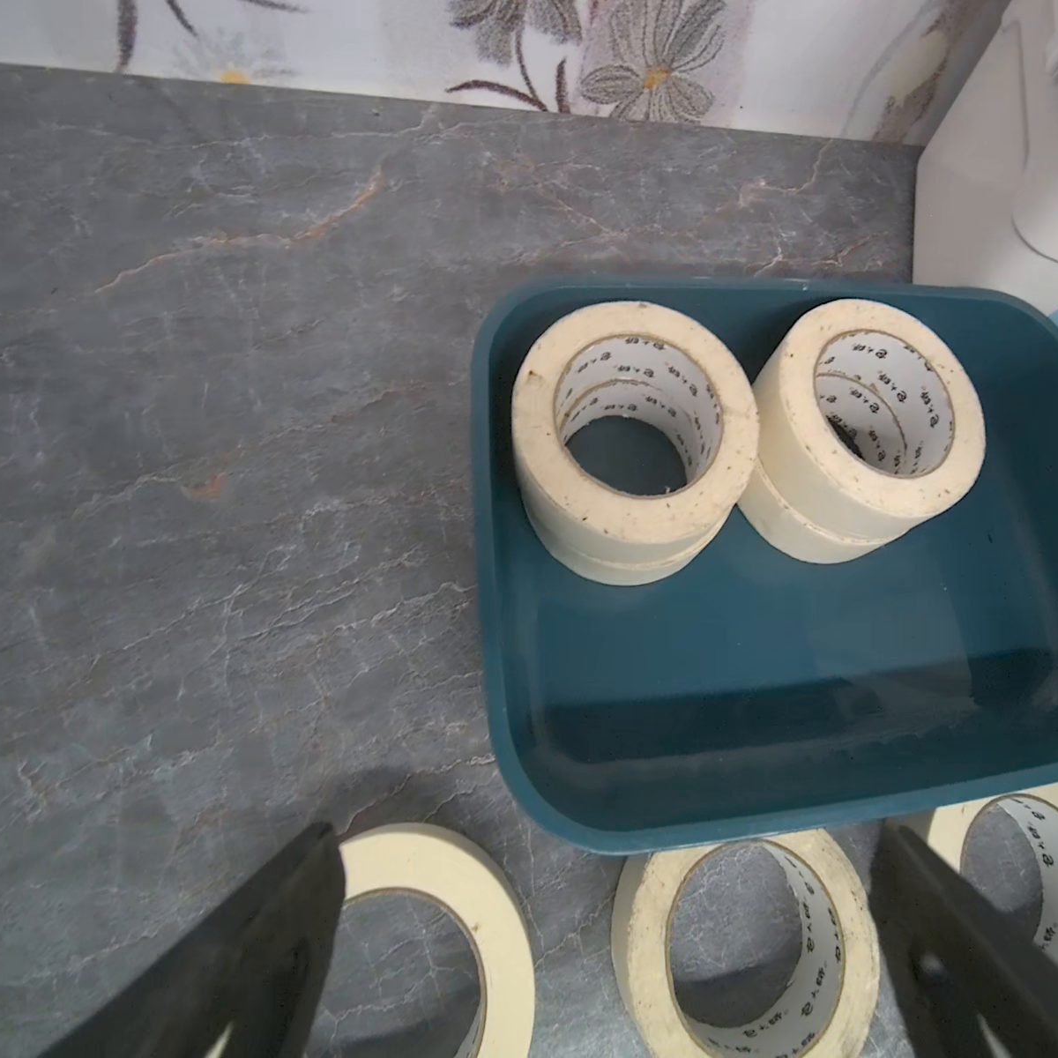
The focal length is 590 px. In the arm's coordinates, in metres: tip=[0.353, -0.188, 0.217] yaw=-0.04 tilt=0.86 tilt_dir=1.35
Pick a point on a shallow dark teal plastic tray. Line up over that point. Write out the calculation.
Shallow dark teal plastic tray: at (755, 696)
Spot straight below the gripper: (527, 808)
Gap right in the picture ≈ 0.124 m
Gap up in the picture ≈ 0.047 m
Picture right, in the arm's axes = (cos(yaw), sin(yaw)) = (cos(-0.04), sin(-0.04)) = (0.999, -0.040)
Picture up, in the arm's axes = (-sin(yaw), cos(yaw)) = (0.040, 0.999)
Move = gap right · picture right + gap up · picture up = 0.124 · (0.999, -0.040) + 0.047 · (0.040, 0.999) = (0.126, 0.042) m
Goal = tip + move = (0.353, -0.188) + (0.126, 0.042) = (0.479, -0.146) m
Distance to move = √(0.126² + 0.042²) = 0.133 m
Lined up to begin with (within 0.02 m)? 0.133 ≥ 0.02, so no
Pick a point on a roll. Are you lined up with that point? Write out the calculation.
Roll: at (625, 358)
Spot straight below the gripper: (527, 808)
Gap right in the picture ≈ 0.040 m
Gap up in the picture ≈ 0.194 m
Picture right, in the arm's axes = (cos(yaw), sin(yaw)) = (cos(-0.04), sin(-0.04)) = (0.999, -0.040)
Picture up, in the arm's axes = (-sin(yaw), cos(yaw)) = (0.040, 0.999)
Move = gap right · picture right + gap up · picture up = 0.040 · (0.999, -0.040) + 0.194 · (0.040, 0.999) = (0.048, 0.192) m
Goal = tip + move = (0.353, -0.188) + (0.048, 0.192) = (0.401, 0.004) m
Distance to move = √(0.048² + 0.192²) = 0.198 m
Lined up (within 0.02 m)? 0.198 ≥ 0.02, so no
